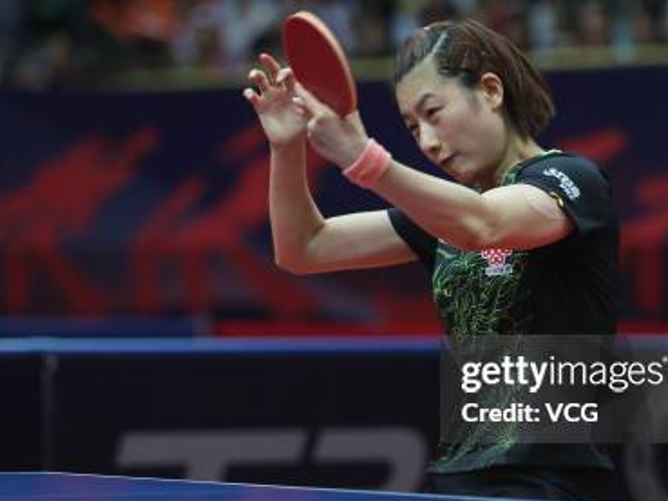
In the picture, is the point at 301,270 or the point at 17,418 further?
the point at 17,418

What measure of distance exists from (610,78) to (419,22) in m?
3.62

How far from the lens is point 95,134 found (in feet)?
88.7

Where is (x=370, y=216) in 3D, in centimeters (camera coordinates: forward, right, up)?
(888, 8, 7)

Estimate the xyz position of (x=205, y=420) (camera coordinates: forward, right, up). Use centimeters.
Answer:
(1407, -44, -58)

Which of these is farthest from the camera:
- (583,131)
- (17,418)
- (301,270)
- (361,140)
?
(583,131)

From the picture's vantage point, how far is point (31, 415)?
45.0 feet

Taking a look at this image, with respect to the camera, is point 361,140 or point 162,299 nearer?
point 361,140

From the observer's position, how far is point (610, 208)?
26.3 ft

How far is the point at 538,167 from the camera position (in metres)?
8.00

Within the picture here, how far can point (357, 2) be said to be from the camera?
28803mm

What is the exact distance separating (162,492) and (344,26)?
20433 mm

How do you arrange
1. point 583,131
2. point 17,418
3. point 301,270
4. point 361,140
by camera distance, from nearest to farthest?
point 361,140, point 301,270, point 17,418, point 583,131

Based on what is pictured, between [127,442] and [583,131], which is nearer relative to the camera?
[127,442]

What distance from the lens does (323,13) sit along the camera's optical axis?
28.8 metres

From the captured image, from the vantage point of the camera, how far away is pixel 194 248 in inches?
1019

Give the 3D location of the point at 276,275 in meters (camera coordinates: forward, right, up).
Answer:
(25.44, -0.36, -0.16)

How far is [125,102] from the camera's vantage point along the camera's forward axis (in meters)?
27.2

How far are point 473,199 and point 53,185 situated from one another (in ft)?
63.6

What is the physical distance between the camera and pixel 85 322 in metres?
25.1

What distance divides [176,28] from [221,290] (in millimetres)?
5443

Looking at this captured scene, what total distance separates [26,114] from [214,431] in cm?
1325

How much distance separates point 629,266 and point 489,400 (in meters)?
14.9
